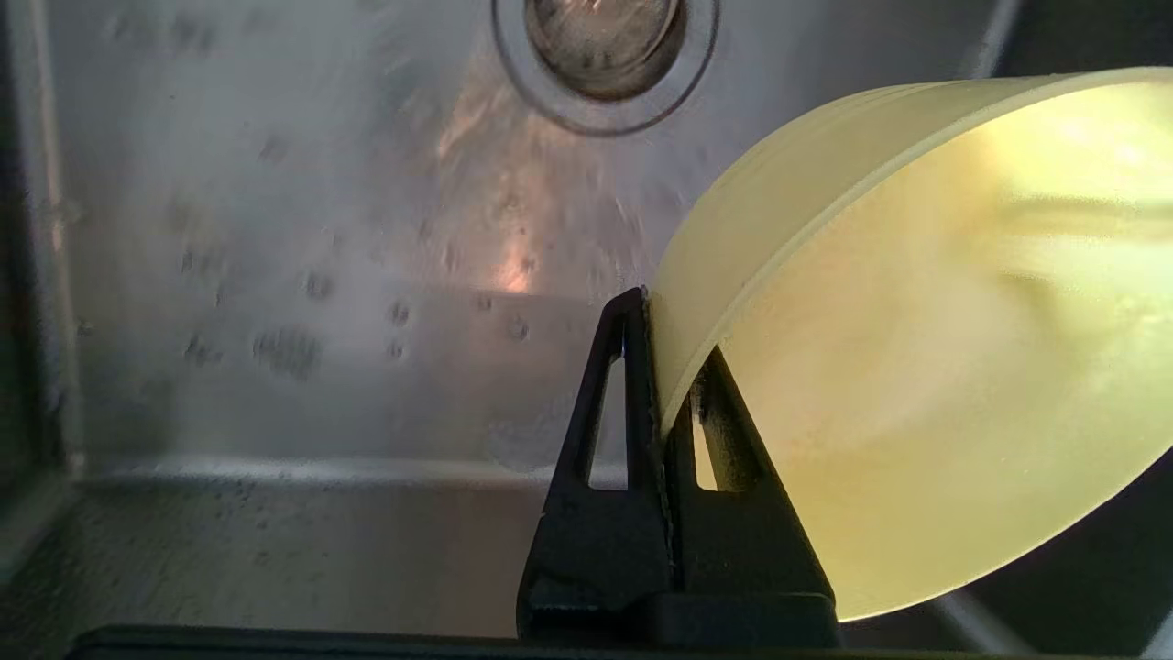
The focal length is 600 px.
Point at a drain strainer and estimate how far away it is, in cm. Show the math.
Pixel: (605, 58)
Edges: (507, 67), (704, 67)
Size in pixels = 704 - 507 = 197 px
Real size ~ 10.1 cm
Depth = focal length * real size / size in pixels = 600 * 10.1 / 197 = 30.8 cm
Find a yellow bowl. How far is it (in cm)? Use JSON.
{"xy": [942, 397], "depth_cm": 18.4}
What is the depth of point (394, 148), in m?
0.282
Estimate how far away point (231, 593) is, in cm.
26.1
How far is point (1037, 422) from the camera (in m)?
0.171
